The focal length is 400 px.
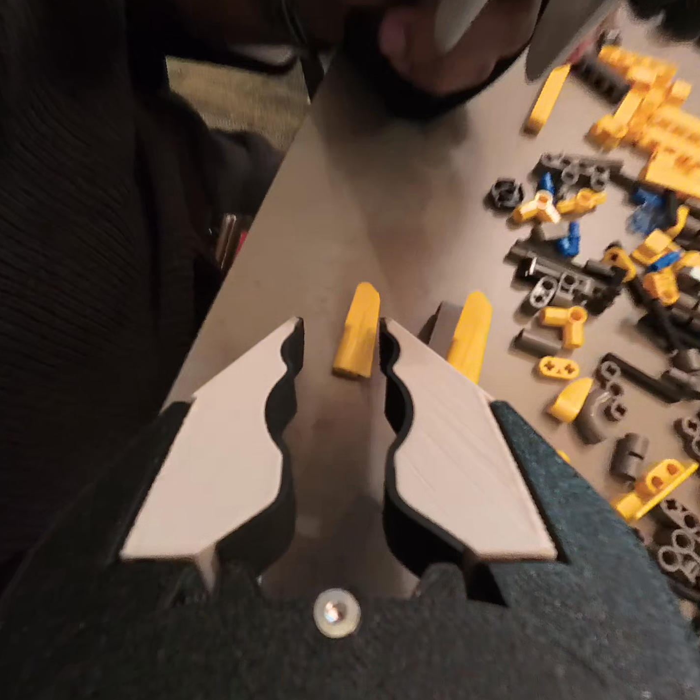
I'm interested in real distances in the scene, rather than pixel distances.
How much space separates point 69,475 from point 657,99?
1.139 ft

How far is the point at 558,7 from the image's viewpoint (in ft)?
0.400

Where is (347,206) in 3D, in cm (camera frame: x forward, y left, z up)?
(18.7, 0.2, 6.6)

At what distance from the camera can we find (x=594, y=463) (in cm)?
15.0

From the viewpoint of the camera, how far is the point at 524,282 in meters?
0.177

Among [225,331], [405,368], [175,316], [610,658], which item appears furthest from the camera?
[175,316]

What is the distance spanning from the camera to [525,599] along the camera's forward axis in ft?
0.186

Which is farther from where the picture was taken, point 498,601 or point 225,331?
point 225,331

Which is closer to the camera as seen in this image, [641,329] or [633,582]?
[633,582]

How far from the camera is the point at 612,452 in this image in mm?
152

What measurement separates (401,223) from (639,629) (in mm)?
163

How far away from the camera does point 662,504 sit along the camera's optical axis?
138 mm

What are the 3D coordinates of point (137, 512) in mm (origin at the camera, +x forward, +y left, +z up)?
(68, 37, -28)

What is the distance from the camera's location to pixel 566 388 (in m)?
0.157

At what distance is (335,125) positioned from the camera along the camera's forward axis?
203mm

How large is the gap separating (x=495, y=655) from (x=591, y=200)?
19.5 centimetres

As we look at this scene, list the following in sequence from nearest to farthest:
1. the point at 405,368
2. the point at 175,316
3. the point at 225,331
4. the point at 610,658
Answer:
the point at 610,658, the point at 405,368, the point at 225,331, the point at 175,316

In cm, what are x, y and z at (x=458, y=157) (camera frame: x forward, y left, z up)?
(19.9, -5.3, 9.5)

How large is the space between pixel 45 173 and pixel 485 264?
0.190 meters

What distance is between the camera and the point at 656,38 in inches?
9.20

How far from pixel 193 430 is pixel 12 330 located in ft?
0.393

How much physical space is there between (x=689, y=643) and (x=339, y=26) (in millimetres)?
253
